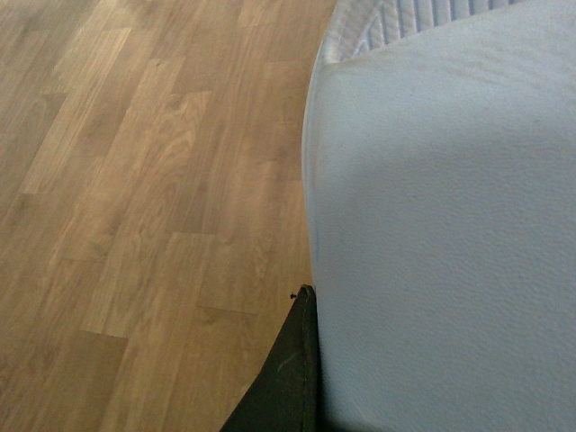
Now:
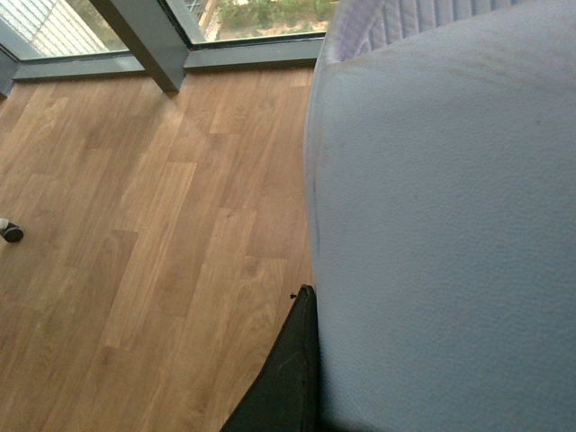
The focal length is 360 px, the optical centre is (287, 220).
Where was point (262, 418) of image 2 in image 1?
on the gripper
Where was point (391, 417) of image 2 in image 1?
on the gripper
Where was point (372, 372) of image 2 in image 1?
on the gripper
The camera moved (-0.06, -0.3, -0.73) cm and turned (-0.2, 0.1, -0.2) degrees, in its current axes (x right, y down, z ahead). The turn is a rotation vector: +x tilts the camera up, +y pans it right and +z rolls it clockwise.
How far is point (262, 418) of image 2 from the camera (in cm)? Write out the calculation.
Same point in image 1: it moves with the camera, so can't triangulate
Depth by eye ≈ 5.8 cm
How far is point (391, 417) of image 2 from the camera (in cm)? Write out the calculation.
Same point in image 1: it moves with the camera, so can't triangulate
Depth by eye ≈ 5.9 cm
